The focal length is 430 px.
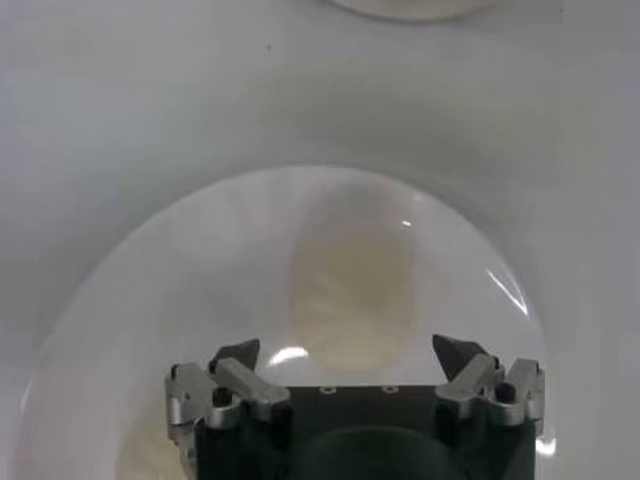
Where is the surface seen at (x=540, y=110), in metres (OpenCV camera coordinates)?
(0.164, -0.097, 0.316)

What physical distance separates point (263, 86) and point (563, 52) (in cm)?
23.2

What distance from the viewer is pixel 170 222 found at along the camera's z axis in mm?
226

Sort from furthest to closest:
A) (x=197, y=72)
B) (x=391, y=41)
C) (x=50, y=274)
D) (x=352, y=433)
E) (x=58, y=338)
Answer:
(x=391, y=41) > (x=197, y=72) > (x=50, y=274) > (x=58, y=338) > (x=352, y=433)

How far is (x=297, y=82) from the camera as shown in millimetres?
275

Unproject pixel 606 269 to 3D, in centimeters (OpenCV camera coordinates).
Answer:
(22.1, 2.3, 32.3)

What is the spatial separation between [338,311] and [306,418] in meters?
0.122

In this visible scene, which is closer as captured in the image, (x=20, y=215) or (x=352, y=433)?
(x=352, y=433)

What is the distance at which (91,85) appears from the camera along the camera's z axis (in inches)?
9.73

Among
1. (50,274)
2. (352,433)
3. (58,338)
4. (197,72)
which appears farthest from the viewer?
(197,72)

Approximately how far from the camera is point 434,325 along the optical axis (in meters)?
0.279

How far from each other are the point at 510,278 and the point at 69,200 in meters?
0.269

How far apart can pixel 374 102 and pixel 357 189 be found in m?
0.071

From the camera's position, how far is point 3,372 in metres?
0.229

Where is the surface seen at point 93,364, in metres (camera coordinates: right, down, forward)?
(-0.119, 0.065, 0.225)

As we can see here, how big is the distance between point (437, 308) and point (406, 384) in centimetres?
5.3

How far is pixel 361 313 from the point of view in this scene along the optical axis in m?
0.270

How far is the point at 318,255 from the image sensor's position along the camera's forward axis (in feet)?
0.856

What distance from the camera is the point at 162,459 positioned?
0.240 m

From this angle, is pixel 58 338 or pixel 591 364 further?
pixel 591 364

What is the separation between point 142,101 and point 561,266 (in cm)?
30.7

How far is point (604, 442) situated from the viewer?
0.315 meters

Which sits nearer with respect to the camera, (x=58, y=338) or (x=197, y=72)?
(x=58, y=338)
